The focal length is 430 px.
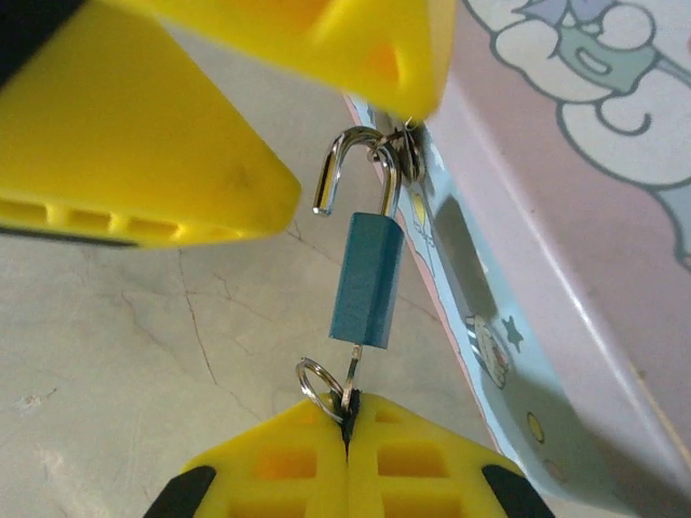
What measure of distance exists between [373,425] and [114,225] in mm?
64

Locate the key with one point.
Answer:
(353, 372)

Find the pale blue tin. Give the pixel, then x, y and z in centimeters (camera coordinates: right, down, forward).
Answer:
[561,281], at (2.8, 0.3, 5.3)

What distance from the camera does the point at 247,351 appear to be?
125mm

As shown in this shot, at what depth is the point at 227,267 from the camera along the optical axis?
0.446ft

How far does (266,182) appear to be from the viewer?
9.2cm

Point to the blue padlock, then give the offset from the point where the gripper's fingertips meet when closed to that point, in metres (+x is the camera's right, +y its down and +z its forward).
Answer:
(367, 278), offset (0.004, -0.032, -0.014)

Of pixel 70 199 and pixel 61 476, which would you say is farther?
pixel 61 476

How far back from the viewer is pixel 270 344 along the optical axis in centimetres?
12.5

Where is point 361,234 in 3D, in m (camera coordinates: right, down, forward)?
(0.004, -0.005, 0.081)

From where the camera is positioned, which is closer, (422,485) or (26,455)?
(422,485)

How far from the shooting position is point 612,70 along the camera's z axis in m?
0.065

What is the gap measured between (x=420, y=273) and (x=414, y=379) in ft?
0.106

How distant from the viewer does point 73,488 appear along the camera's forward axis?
11.2cm

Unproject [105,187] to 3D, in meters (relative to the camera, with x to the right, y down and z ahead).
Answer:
(-0.039, -0.012, 0.070)

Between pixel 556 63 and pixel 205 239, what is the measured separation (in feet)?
0.244

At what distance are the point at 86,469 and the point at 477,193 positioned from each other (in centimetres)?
12.2

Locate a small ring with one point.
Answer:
(314,382)

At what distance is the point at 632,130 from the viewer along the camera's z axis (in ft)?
0.199

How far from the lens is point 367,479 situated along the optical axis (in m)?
0.060

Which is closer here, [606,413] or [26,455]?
[606,413]
